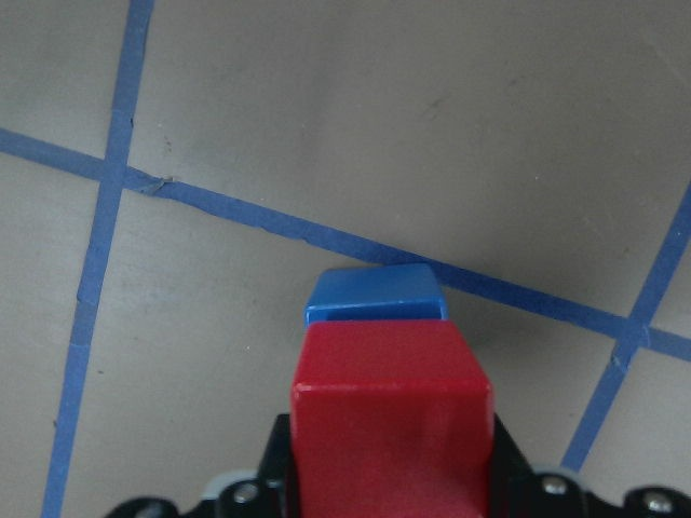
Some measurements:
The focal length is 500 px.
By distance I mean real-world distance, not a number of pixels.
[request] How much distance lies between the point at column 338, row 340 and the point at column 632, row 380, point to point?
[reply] 15.3 cm
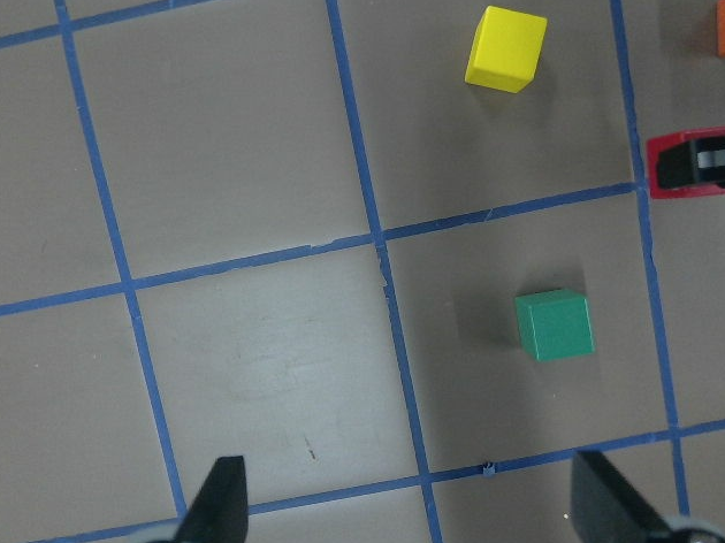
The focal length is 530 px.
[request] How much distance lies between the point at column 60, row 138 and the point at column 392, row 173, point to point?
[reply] 30.5 cm
